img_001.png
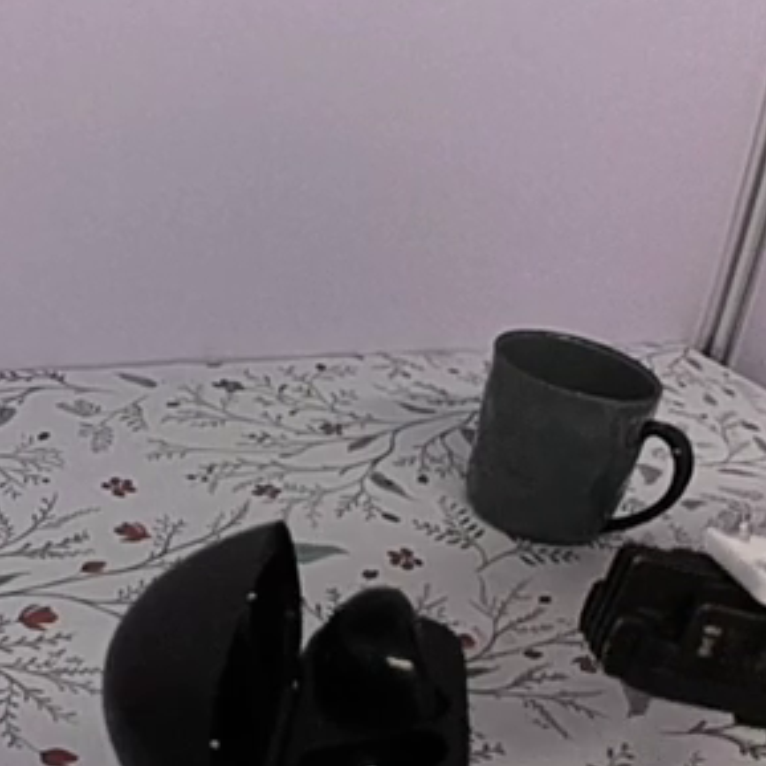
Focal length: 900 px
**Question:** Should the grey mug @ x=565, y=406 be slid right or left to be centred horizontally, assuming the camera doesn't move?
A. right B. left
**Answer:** B

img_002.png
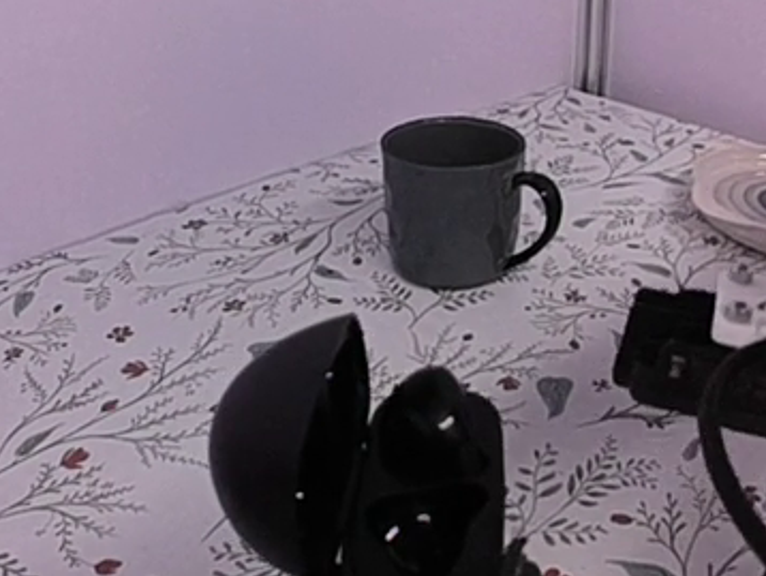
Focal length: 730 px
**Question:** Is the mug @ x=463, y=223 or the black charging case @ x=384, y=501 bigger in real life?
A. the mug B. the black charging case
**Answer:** A

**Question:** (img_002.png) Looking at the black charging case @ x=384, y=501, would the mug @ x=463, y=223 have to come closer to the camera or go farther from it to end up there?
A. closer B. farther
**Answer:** A

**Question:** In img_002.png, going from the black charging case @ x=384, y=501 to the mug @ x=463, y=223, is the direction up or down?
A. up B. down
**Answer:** A

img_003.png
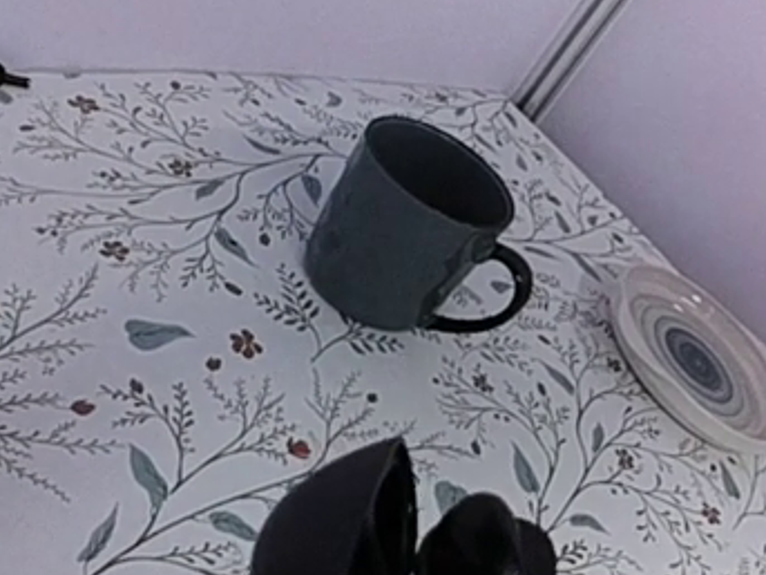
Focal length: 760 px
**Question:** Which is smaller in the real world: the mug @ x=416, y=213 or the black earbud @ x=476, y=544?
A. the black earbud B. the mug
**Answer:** A

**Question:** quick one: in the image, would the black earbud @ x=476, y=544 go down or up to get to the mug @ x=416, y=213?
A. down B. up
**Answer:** B

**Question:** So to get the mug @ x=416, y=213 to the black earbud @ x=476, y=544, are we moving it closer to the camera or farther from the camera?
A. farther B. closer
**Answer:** B

